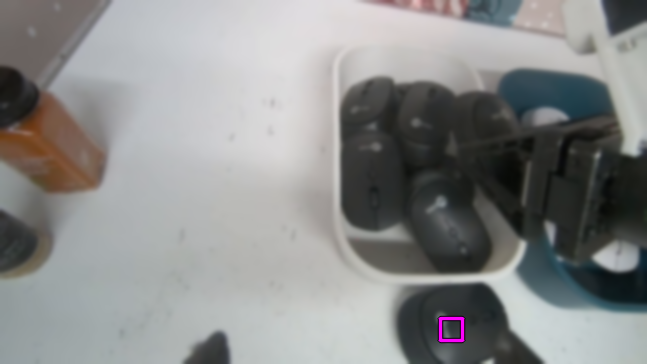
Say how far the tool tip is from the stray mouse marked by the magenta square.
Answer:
187 mm
